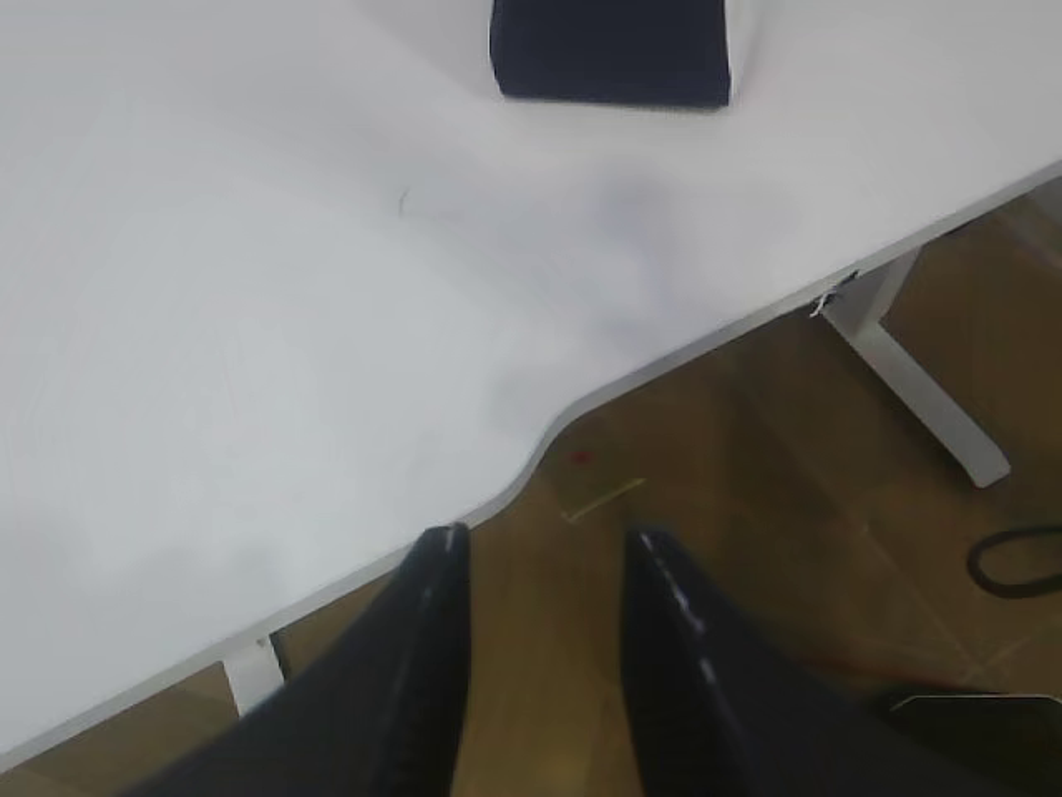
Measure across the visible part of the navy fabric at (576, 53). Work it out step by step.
Physical size: about 13.2 cm
Endpoints: (492, 53), (725, 53)
Size in the image = 725 - 492 = 233 px
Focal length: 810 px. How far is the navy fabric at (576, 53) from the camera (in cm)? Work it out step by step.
Depth = focal length * physical size / size in the image = 810 * 13.2 / 233 = 45.9 cm
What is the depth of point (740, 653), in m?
0.083
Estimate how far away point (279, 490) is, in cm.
34.4
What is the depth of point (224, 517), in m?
0.338
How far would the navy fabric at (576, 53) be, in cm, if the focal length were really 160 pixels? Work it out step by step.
Depth = focal length * physical size / size in the image = 160 * 13.2 / 233 = 9.1 cm
